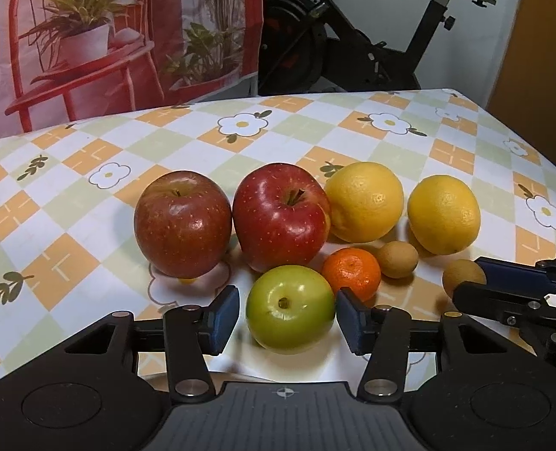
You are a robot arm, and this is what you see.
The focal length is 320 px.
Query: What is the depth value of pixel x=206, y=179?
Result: 19.2 cm
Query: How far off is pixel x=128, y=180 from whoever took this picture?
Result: 26.7 cm
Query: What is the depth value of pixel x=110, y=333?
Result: 8.5 cm
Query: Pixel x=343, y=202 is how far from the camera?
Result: 19.6 cm
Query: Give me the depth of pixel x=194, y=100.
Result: 99.7 cm
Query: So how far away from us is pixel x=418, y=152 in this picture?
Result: 31.7 cm
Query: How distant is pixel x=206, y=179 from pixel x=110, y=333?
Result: 12.3 cm
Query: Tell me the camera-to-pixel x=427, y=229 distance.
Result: 19.8 cm
